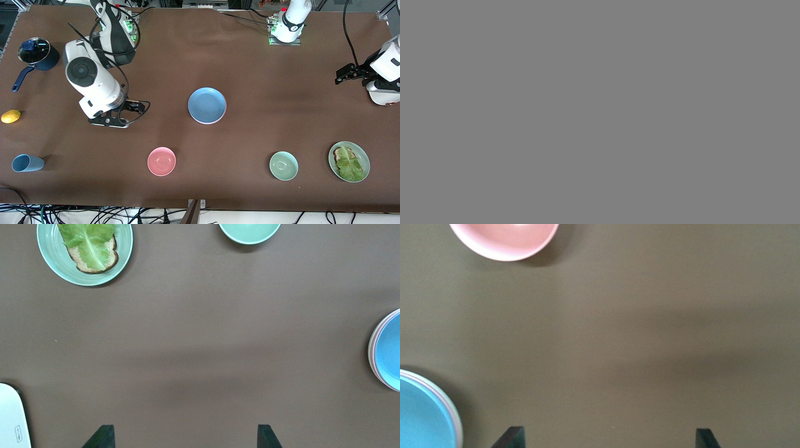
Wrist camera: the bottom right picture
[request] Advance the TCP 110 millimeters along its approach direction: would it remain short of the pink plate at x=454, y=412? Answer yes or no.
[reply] Yes.
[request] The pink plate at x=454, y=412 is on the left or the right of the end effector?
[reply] left
